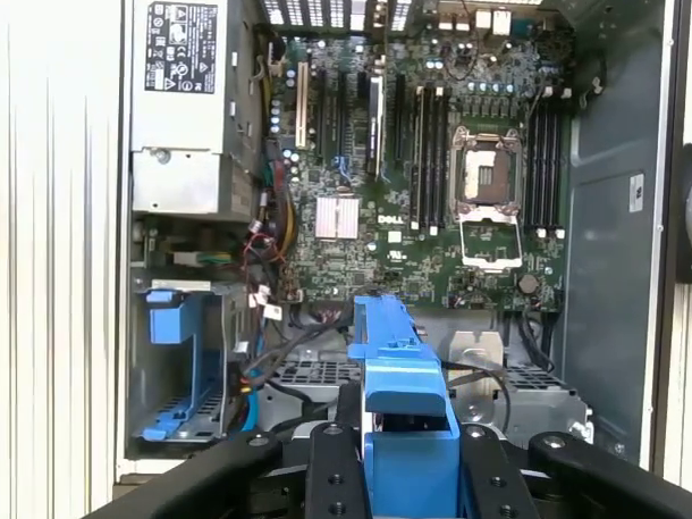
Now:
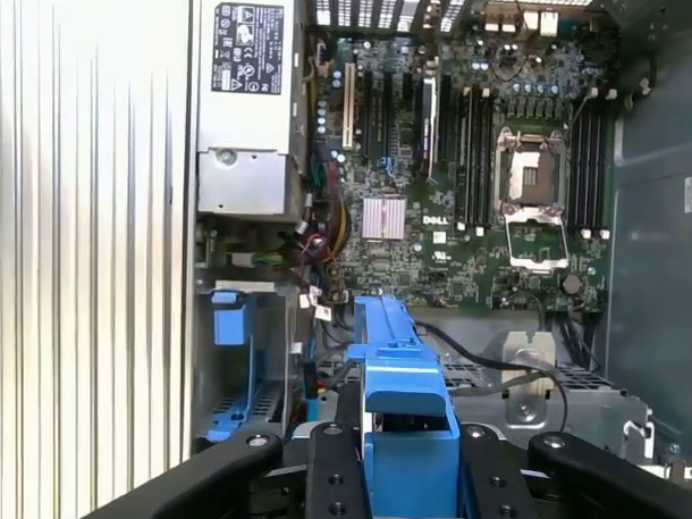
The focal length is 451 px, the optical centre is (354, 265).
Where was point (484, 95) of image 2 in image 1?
[438, 94]
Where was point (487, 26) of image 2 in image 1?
[441, 25]
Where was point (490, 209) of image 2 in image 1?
[446, 208]
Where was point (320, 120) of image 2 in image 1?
[274, 120]
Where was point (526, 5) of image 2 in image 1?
[479, 3]
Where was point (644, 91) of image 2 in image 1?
[596, 90]
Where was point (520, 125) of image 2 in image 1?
[475, 124]
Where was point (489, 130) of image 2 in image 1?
[444, 129]
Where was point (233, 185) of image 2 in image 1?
[167, 184]
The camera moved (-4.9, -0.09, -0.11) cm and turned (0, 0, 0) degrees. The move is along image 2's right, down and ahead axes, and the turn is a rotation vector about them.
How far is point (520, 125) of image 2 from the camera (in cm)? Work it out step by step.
Match in image 1: (475, 124)
Lens distortion: small
Without the rotation = (475, 124) rotated by (0, 0, 0) degrees = (475, 124)
Shift in x = 475 - 520 = -45 px
Pixels from centre = 475 - 354 = 121 px
Depth = (focal length * move right - pixels from centre * move ahead) / shift = (451 * (-4.9) - 121 * (-0.11)) / (-45) = (-2209.9 - (-13.31)) / (-45) = -2196.59 / (-45) = 48.8 cm
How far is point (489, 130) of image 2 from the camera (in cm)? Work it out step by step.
Match in image 1: (444, 129)
Lens distortion: small
Without the rotation = (444, 129) rotated by (0, 0, 0) degrees = (444, 129)
Shift in x = 444 - 489 = -45 px
Pixels from centre = 444 - 354 = 90 px
Depth = (focal length * move right - pixels from centre * move ahead) / shift = (451 * (-4.9) - 90 * (-0.11)) / (-45) = (-2209.9 - (-9.9)) / (-45) = -2200 / (-45) = 48.9 cm
